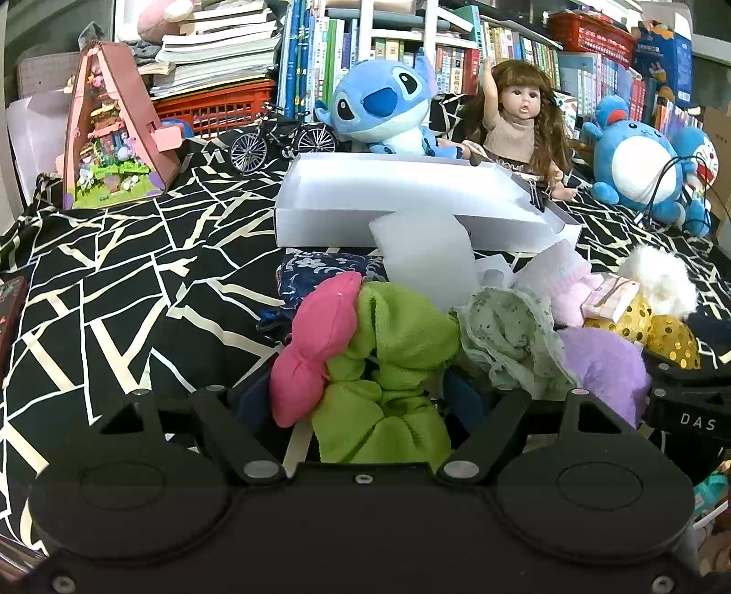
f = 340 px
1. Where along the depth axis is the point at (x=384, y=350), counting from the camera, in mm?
Looks like 121mm.
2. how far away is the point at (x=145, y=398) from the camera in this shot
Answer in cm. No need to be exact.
It's 8cm away.
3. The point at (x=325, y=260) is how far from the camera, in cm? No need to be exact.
22cm, roughly.
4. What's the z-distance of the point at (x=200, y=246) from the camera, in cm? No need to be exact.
It's about 28cm away.
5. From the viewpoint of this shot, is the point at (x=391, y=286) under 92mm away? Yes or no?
No.
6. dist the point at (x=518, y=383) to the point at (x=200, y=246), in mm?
My estimate is 276mm.
